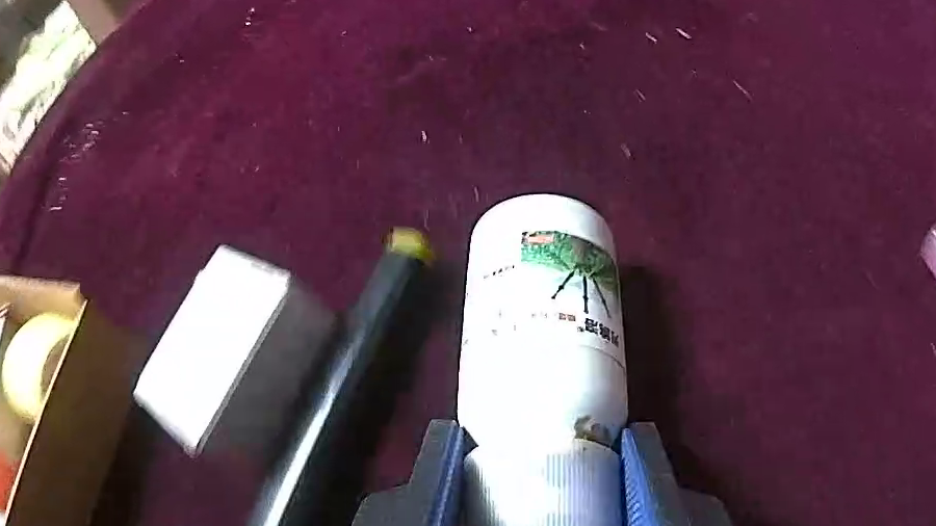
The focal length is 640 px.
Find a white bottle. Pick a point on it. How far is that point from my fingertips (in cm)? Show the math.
Where the fingertips would meet: at (545, 466), depth ~ 12.9 cm
White bottle: at (543, 327), depth ~ 11.9 cm
Ahead = object depth - fingertip depth = 11.9 - 12.9 = -1.0 cm
Right of the fingertips ~ -0.1 cm
Down from the fingertips ~ -2.9 cm
Straight-line distance = sqrt(ahead**2 + right**2 + down**2) = sqrt((-1.0)**2 + (-0.1)**2 + (-2.9)**2) = 3.1 cm
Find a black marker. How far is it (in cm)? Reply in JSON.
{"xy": [337, 400], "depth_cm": 15.0}
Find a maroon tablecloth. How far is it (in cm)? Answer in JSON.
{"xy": [754, 49], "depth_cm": 18.5}
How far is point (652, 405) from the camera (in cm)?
14.0
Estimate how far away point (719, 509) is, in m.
0.096
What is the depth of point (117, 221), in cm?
25.7
